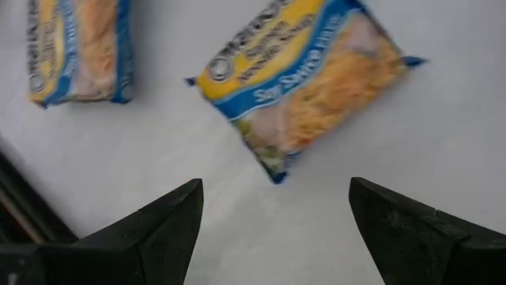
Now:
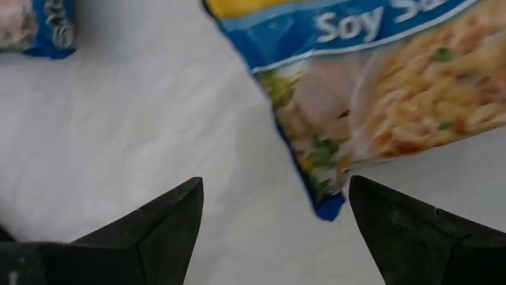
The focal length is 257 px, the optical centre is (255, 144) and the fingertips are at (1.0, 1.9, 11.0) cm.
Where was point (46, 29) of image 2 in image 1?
[120, 89]
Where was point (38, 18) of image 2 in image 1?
[117, 84]
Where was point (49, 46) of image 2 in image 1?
[119, 98]
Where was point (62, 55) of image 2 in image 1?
[124, 103]
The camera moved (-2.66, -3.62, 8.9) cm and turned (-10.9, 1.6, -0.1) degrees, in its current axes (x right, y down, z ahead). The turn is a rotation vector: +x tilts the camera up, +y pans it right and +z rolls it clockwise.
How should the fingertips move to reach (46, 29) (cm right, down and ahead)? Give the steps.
In image 1: (120, 89)
Lens distortion: small
Corrected for the turn = (120, 89) rotated by (10.9, -1.6, 0.1) degrees = (102, 33)
Parallax in x = 102 - 46 = 56 px
Pixels from centre = 102 - 255 = -153 px
Depth = (focal length · move right - pixels from centre · move ahead) / parallax = (257 · (-2.66) - (-153) · 8.9) / 56 = (-683.62 - (-1361.7)) / 56 = 678.08 / 56 = 12.1 cm
Right of the camera ≈ -10.0 cm
Down from the camera ≈ -5.5 cm
From the fingertips = (right, down, depth) - fingertips = (-10.0, -5.5, 12.1) - (1.0, 1.9, 11.0) = (-11.0, -7.4, 1.1) cm
Would the fingertips close on that exact spot? no
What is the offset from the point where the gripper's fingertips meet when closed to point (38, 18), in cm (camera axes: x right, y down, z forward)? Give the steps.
In image 1: (117, 84)
Lens distortion: small
Corrected for the turn = (117, 84) rotated by (10.9, -1.6, 0.1) degrees = (98, 28)
Parallax in x = 98 - 38 = 60 px
Pixels from centre = 98 - 255 = -157 px
Depth = (focal length · move right - pixels from centre · move ahead) / parallax = (257 · (-2.66) - (-157) · 8.9) / 60 = (-683.62 - (-1397.3)) / 60 = 713.68 / 60 = 11.9 cm
Right of the camera ≈ -10.2 cm
Down from the camera ≈ -5.9 cm
From the fingertips = (right, down, depth) - fingertips = (-10.2, -5.9, 11.9) - (1.0, 1.9, 11.0) = (-11.2, -7.8, 0.9) cm
Would the fingertips close on that exact spot? no
